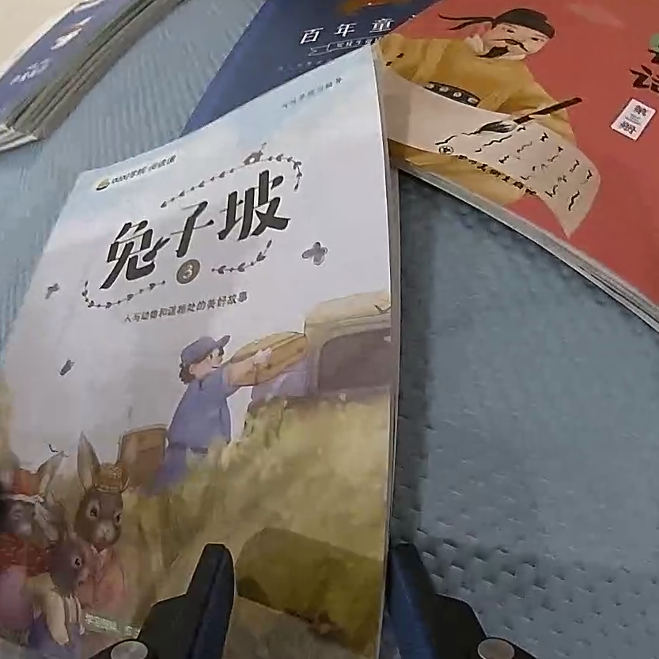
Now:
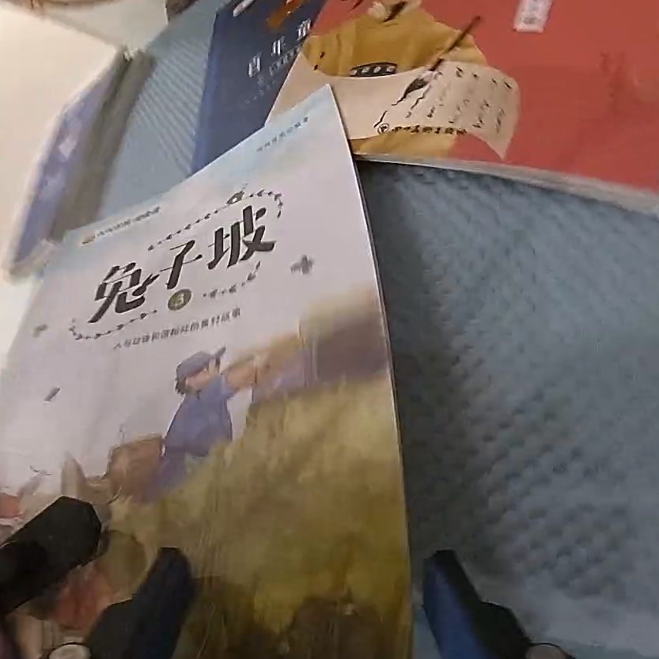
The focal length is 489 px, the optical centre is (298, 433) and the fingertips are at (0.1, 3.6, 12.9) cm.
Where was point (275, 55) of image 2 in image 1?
[339, 36]
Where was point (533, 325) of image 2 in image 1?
[537, 396]
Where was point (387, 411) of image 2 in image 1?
[381, 442]
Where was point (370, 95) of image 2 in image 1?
[441, 113]
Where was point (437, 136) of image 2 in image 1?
[503, 183]
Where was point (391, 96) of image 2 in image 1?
[464, 125]
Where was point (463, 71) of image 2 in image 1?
[549, 138]
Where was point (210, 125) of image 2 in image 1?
[235, 71]
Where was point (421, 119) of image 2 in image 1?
[490, 160]
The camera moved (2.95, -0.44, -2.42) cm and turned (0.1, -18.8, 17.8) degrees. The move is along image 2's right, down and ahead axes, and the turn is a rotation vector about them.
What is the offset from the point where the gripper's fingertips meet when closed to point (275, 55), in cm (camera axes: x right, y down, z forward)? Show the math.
Match in image 1: (339, 36)
Lens distortion: too large to triangulate
Depth ≈ 20.0 cm
Right of the camera ≈ -1.2 cm
Down from the camera ≈ -20.0 cm
From the fingertips = (right, down, depth) − fingertips = (-1.2, -20.0, 20.0) − (0.1, 3.6, 12.9) = (-1.3, -23.6, 7.1) cm
Between the fingers? no
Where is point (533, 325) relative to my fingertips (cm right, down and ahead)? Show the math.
Match in image 1: (537, 396)
Lens distortion: large, but it has little effect on this depth
With the camera's turn undone = (537, 396) rotated by (-0.1, 18.8, -17.8) degrees = (749, 269)
Disparity in x = 749 − 533 = 216 px
Pixels from centre = 749 − 298 = 451 px
Depth = (focal length × move right − pixels from centre × move ahead) / disparity = (489 × 2.95 − 451 × (-2.42)) / 216 = (1442.55 − (-1091.42)) / 216 = 2533.97 / 216 = 11.7 cm
Right of the camera ≈ 6.2 cm
Down from the camera ≈ -2.9 cm
From the fingertips = (right, down, depth) − fingertips = (6.2, -2.9, 11.7) − (0.1, 3.6, 12.9) = (6.1, -6.5, -1.2) cm
Between the fingers? no
